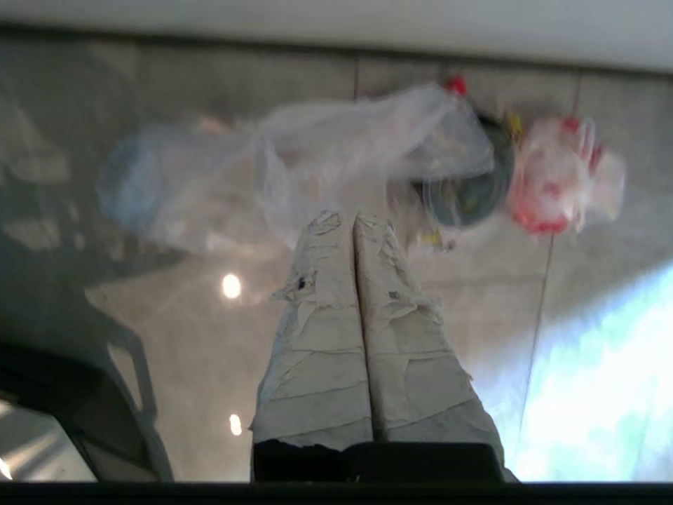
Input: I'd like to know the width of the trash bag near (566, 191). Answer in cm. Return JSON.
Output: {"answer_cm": 18.3}
